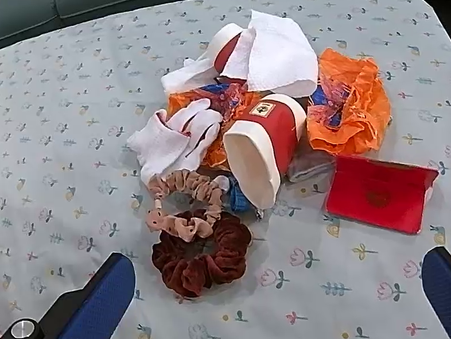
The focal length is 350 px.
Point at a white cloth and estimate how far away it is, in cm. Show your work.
Location: (275, 59)
Edges: (236, 46), (317, 64)
Span in pixels = sqrt((317 - 236)**2 + (64 - 46)**2) = 83 px
Physical span ~ 9.1 cm
Distance = focal length * physical span / span in pixels = 350 * 9.1 / 83 = 38.4 cm
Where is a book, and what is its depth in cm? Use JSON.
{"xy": [381, 193], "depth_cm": 31.5}
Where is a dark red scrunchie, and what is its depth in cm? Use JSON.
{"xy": [186, 274], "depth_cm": 26.3}
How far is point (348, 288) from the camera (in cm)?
27.0
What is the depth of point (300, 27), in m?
0.487
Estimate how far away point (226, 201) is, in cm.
32.9
